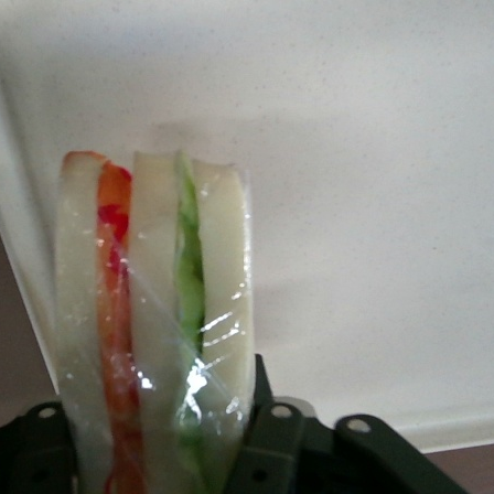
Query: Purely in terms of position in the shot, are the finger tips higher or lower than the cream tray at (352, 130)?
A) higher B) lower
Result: B)
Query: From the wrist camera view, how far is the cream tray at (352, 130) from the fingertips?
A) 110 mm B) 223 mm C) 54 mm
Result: A)
